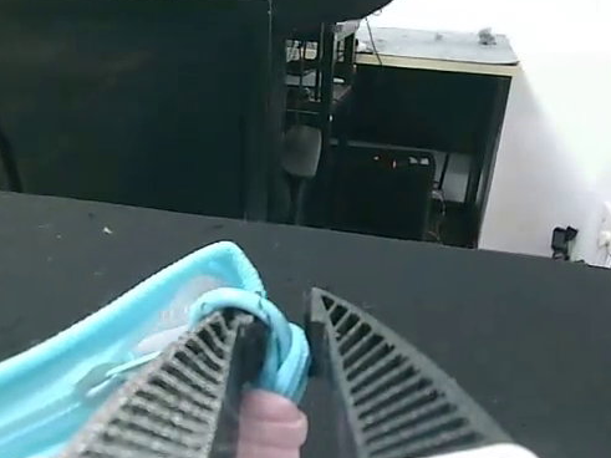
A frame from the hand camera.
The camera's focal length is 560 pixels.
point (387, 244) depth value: 17.4 inches
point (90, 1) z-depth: 22.8 inches
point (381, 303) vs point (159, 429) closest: point (159, 429)
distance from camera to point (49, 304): 15.3 inches
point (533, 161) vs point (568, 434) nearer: point (568, 434)
